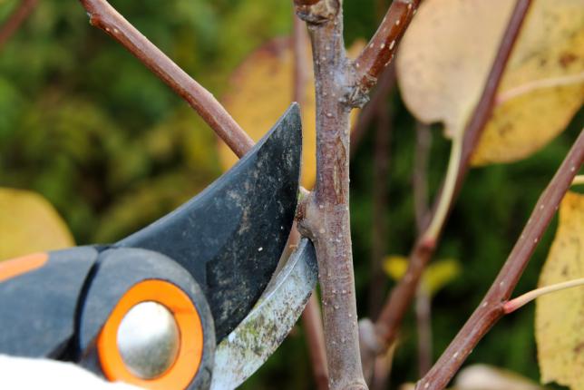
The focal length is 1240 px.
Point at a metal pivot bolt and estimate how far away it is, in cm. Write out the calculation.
Pixel: (148, 339)
Opposite edges: (148, 378), (149, 301)
Span in pixels = √((149 − 148)² + (378 − 301)²) = 77 px
True span ≈ 1.5 cm
Depth = focal length × true span / span in pixels = 1240 × 1.5 / 77 = 24.2 cm
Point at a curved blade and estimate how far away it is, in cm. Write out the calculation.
Pixel: (235, 225)
Opposite edges: (200, 285), (298, 111)
Span in pixels = √((298 − 200)² + (285 − 111)²) = 200 px
True span ≈ 4.2 cm
Depth = focal length × true span / span in pixels = 1240 × 4.2 / 200 = 26.0 cm
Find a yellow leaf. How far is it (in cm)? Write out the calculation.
Pixel: (273, 98)
Opposite edges: (269, 42), (306, 187)
Span in pixels = √((306 − 269)² + (187 − 42)²) = 150 px
True span ≈ 4.8 cm
Depth = focal length × true span / span in pixels = 1240 × 4.8 / 150 = 39.7 cm
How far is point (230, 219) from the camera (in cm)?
25.8
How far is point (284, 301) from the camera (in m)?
0.263
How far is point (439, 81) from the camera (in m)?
0.351
